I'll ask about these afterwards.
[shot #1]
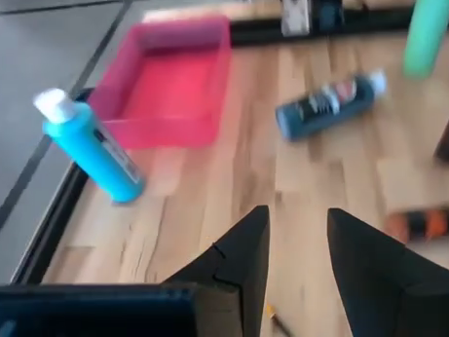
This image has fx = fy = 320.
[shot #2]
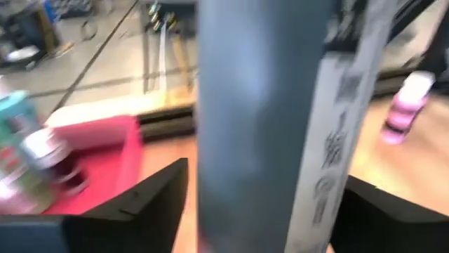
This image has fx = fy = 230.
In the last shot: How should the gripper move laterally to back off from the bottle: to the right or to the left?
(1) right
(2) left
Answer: (2)
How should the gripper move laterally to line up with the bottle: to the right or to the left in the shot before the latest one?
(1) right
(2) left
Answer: (2)
